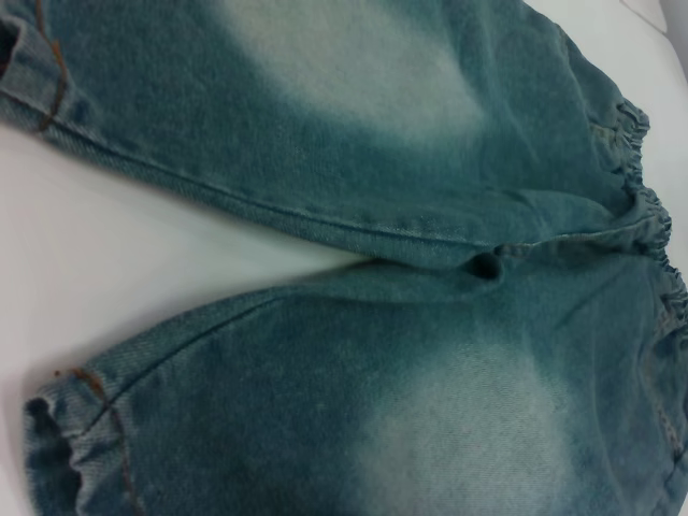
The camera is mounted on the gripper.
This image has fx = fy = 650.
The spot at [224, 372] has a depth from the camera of 20.9 centimetres.
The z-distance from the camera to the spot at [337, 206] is 26.6 centimetres.
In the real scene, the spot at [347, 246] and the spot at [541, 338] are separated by 16.0 centimetres, point to point.
